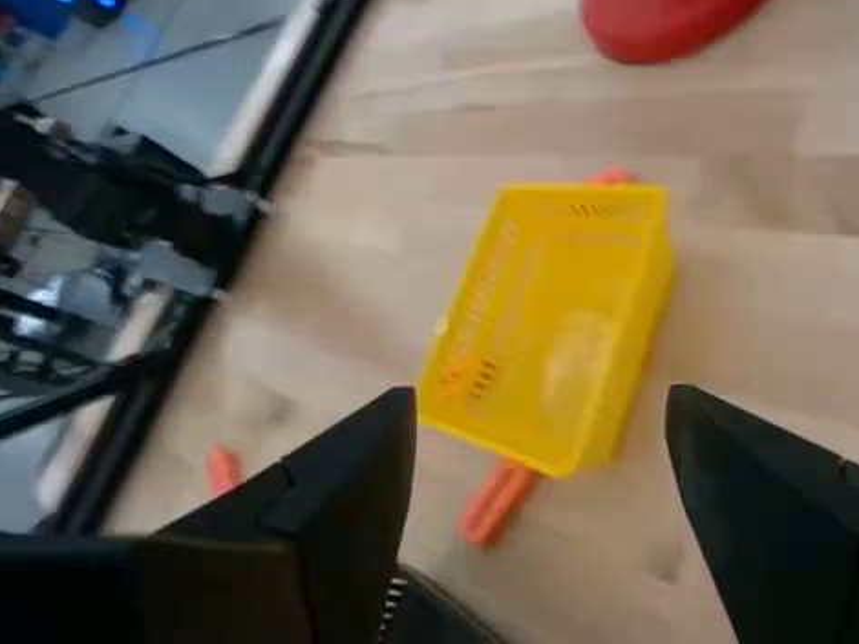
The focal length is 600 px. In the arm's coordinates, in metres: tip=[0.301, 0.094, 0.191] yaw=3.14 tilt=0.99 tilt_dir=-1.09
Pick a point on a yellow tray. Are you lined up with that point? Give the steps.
Yellow tray: pixel (545, 330)
Going straight down, the gripper lands at: (792, 531)
Error right in the image: about -0.118 m
Error up in the image: about 0.129 m
Image right, in the arm's axes = (cos(yaw), sin(yaw)) = (cos(3.14), sin(3.14)) = (-1.000, 0.002)
Image up, in the arm's axes = (-sin(yaw), cos(yaw)) = (-0.002, -1.000)
Move = error right * image right + error up * image up = -0.118 * (-1.000, 0.002) + 0.129 * (-0.002, -1.000) = (0.118, -0.129) m
Goal = tip + move = (0.301, 0.094) + (0.118, -0.129) = (0.419, -0.035) m
Distance to move = sqrt(0.118^2 + (-0.129)^2) = 0.175 m
Lined up (within 0.02 m)? 0.175 >= 0.02, so no
